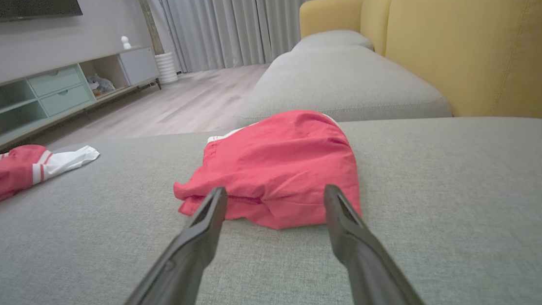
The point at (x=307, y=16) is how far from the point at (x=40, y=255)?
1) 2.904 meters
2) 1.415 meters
1
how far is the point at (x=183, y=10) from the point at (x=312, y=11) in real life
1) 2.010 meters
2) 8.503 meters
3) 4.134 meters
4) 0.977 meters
1
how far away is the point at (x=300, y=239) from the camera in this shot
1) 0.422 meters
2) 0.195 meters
2
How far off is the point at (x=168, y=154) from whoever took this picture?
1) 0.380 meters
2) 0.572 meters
1
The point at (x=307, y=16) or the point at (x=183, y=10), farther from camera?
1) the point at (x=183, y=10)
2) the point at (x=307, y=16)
1
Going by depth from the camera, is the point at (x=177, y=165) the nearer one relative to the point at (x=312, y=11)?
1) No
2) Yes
2
